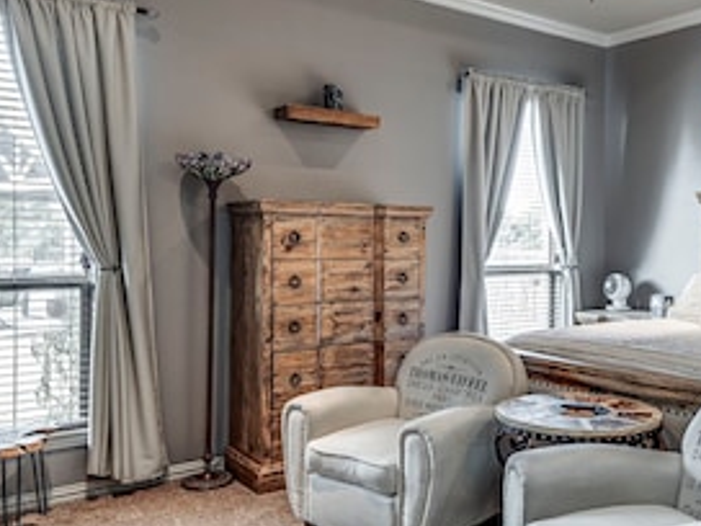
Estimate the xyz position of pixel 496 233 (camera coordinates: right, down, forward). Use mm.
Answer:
(1044, -212, 5237)

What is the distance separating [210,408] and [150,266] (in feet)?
2.65

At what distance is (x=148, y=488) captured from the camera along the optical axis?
4132 millimetres

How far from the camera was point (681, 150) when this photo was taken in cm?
527

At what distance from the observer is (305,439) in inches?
132

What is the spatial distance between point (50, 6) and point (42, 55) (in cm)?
23

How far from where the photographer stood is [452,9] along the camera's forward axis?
5.11 m

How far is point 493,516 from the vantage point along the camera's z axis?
10.5ft

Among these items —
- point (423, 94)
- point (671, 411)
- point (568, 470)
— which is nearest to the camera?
point (568, 470)

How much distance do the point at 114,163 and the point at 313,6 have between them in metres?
1.53

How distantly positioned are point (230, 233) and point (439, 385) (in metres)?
1.62

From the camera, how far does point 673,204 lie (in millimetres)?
5333

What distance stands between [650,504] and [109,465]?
2692mm

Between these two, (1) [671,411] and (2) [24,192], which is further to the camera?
(2) [24,192]

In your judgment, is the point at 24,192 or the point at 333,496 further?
the point at 24,192

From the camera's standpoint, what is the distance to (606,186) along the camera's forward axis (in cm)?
589

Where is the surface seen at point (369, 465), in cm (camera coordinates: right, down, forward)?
(9, 78, 298)

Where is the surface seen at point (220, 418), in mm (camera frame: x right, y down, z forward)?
(-673, 847, 4361)

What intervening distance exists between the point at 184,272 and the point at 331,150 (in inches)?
44.8

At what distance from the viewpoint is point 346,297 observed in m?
4.25

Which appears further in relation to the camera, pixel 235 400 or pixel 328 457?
pixel 235 400

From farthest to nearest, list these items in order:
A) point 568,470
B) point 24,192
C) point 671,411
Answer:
point 24,192 > point 671,411 > point 568,470

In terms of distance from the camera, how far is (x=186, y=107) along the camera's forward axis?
422 cm
